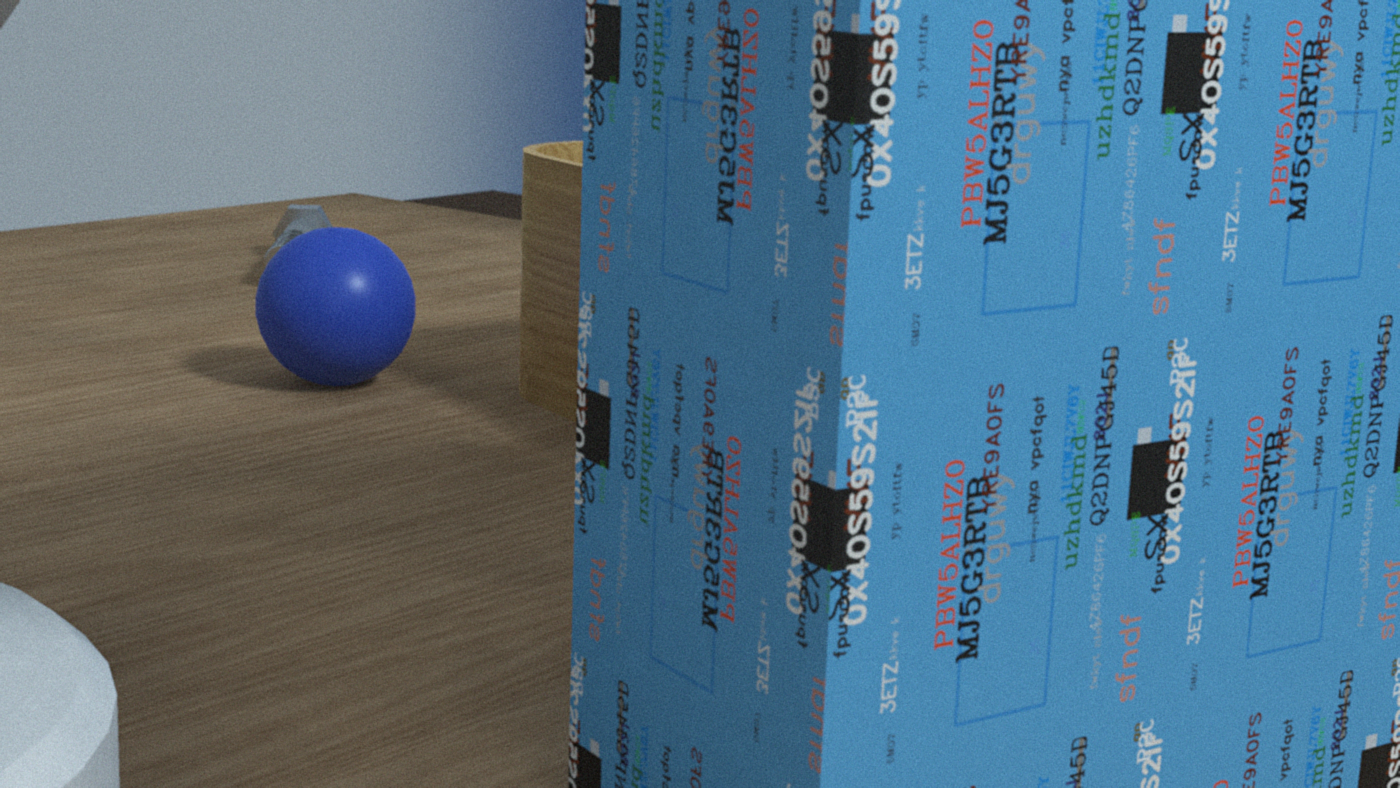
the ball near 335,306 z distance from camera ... 21.7 in
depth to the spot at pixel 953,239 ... 10.0 in
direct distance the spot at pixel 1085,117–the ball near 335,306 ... 12.8 in
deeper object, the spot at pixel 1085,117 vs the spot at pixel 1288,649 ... The spot at pixel 1288,649
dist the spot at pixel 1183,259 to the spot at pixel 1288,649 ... 2.6 in
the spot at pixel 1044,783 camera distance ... 11.1 in
